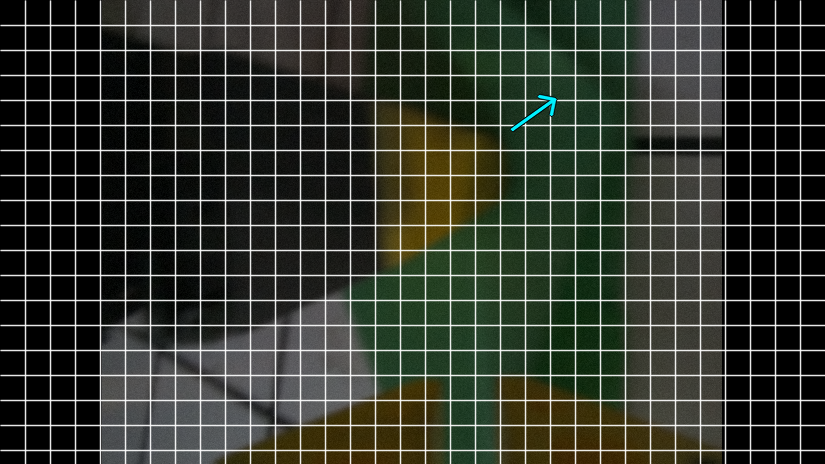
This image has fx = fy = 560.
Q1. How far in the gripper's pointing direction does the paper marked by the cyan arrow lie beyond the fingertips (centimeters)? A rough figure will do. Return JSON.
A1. {"estimate_cm": 7}

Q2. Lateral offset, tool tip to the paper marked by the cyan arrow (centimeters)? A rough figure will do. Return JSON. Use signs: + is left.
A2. {"left_cm": -2}

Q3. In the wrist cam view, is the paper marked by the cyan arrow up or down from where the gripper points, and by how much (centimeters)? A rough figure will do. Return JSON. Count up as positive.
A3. {"up_cm": 3}

